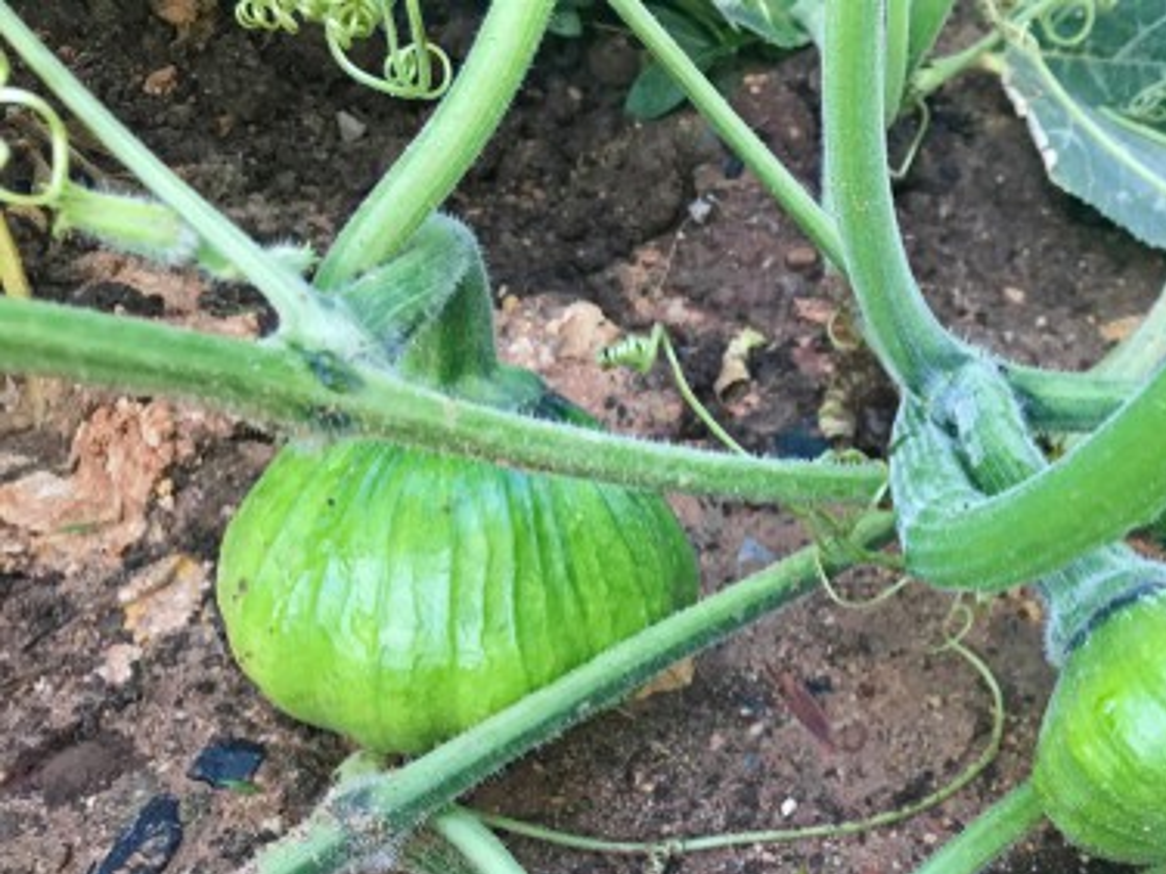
From where the camera sits, does pixel (91, 41) lie nearer than the green pumpkin near (435, 584)? True or false? Answer: false
Is the gap between the camera and pixel (60, 649) smaller than 60 cm? True or false? Answer: false
Need depth of pixel (733, 816) from the camera. Answer: 83.2 cm
what's the real distance pixel (91, 41) to the green pumpkin near (435, 584) Answer: 31.2 cm
